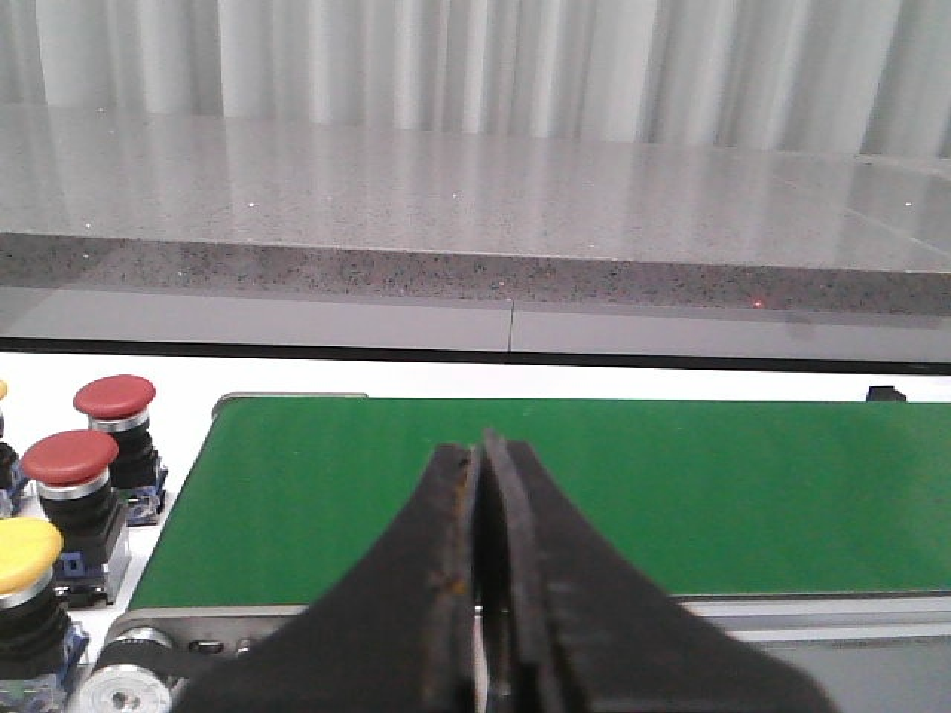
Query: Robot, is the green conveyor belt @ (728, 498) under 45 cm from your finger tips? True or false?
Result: true
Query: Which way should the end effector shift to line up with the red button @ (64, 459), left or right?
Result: left
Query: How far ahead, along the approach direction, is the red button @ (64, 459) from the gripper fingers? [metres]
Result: 0.187 m
